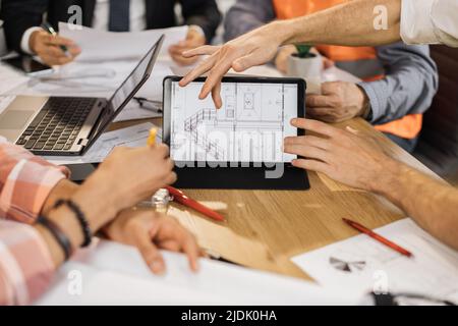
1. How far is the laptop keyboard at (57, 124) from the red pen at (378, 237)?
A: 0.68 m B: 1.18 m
A
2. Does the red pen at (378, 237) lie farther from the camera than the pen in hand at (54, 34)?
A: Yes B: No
B
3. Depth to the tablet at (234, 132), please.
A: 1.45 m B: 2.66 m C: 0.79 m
A
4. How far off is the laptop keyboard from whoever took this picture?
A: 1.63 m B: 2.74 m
A
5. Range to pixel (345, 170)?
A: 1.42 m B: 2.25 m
A
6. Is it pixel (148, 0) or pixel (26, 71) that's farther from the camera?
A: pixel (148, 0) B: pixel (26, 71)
A
